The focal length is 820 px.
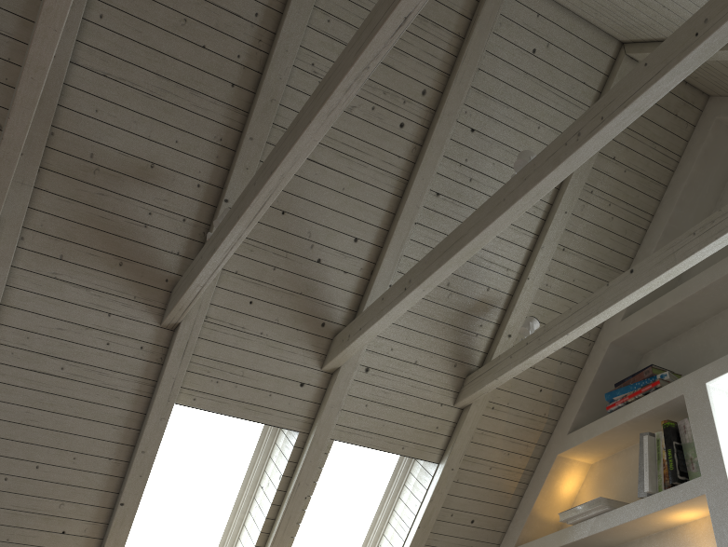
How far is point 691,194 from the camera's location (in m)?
3.29

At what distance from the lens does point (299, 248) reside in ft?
9.23

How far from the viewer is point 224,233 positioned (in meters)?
2.33

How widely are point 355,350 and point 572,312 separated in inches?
29.7

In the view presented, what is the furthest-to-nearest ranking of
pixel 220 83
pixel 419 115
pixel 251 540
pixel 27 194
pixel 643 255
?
pixel 643 255 > pixel 251 540 > pixel 419 115 > pixel 220 83 > pixel 27 194

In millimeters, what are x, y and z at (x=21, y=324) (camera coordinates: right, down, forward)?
(-1052, 159, 2527)

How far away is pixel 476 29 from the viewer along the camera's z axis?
282 cm

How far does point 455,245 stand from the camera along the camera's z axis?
94.9 inches

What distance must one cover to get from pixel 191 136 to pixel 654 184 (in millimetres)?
1828

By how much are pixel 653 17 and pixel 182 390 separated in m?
1.95

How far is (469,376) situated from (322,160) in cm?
103

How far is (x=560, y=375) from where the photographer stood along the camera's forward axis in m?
3.38

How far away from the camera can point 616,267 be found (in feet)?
11.0

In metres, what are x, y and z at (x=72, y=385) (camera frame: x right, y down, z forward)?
(-0.94, 0.36, 2.63)

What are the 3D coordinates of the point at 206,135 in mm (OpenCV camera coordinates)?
(-486, -418, 2610)

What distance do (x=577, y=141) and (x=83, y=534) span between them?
2054 mm

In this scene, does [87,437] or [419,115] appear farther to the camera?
[419,115]

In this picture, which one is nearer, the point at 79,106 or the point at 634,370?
the point at 79,106

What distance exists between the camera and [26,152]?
7.84ft

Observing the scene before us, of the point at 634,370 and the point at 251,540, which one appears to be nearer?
the point at 251,540

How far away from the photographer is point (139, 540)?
3118 mm

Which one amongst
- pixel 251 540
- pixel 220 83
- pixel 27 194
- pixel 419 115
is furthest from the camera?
pixel 251 540

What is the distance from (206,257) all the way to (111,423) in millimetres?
719
